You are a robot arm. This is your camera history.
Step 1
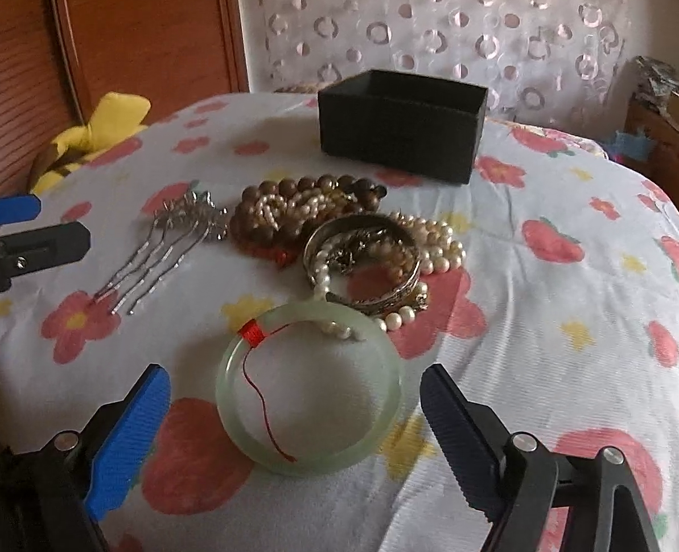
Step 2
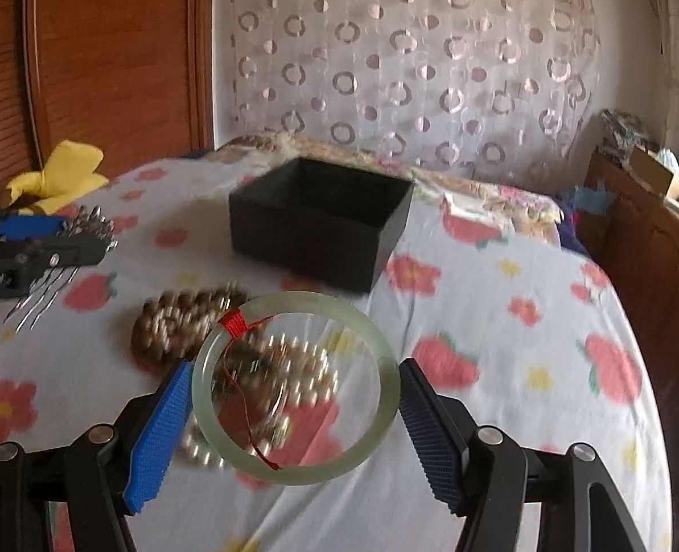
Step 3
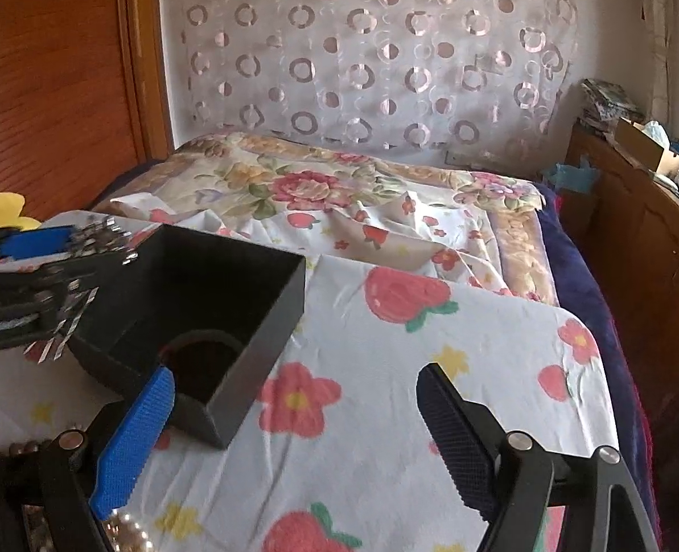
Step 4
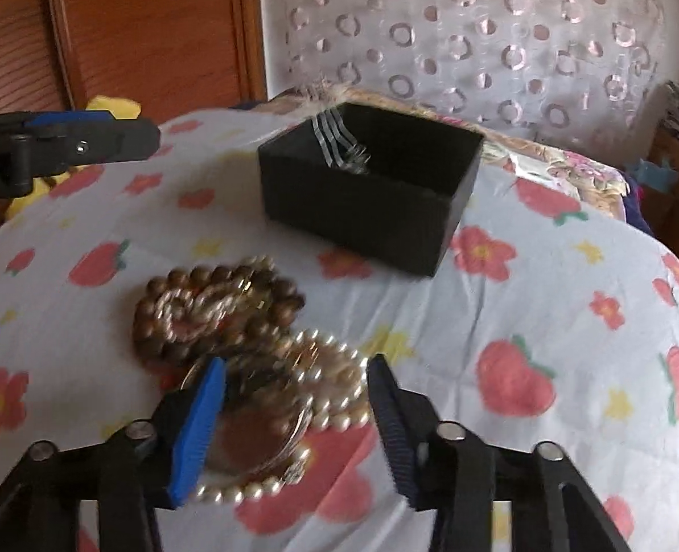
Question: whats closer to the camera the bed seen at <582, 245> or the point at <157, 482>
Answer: The point at <157, 482>.

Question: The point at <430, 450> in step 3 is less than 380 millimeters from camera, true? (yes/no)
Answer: Yes.

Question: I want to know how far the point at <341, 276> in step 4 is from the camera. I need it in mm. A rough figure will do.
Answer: 207 millimeters.

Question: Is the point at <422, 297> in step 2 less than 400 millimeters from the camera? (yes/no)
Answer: Yes.

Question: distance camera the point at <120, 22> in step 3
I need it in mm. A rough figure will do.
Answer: 767 millimeters.

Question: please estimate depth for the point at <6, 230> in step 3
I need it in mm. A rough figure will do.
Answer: 138 millimeters.

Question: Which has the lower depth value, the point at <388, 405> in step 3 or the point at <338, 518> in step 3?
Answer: The point at <338, 518> in step 3.

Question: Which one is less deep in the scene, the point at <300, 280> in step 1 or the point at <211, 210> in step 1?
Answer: The point at <300, 280> in step 1.

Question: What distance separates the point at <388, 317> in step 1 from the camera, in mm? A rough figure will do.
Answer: 152 millimeters.

